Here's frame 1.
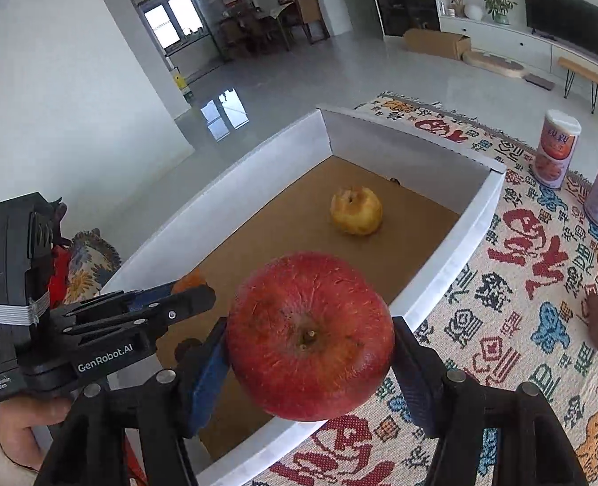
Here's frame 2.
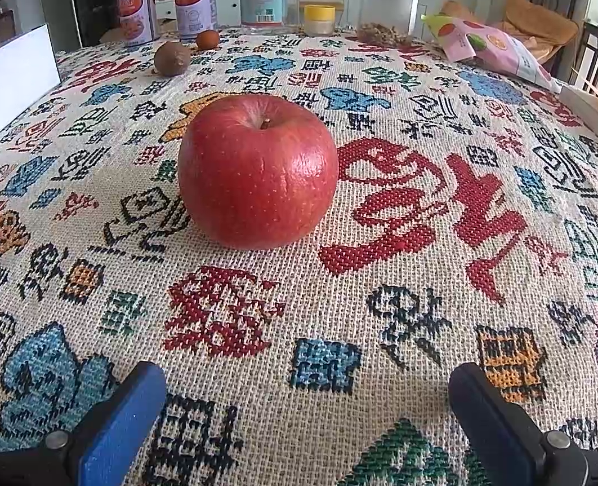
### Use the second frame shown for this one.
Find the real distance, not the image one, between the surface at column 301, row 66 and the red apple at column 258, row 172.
26.5 centimeters

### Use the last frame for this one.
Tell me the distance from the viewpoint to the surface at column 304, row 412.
10.1 centimeters

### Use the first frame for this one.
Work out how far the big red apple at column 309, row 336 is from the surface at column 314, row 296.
1.4 centimeters

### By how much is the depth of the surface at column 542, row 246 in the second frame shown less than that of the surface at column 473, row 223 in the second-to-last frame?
5.1 centimeters

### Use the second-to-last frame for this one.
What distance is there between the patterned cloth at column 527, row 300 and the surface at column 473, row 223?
13.7 centimeters

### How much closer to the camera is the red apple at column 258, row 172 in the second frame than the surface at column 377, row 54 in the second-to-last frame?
212.9 centimeters

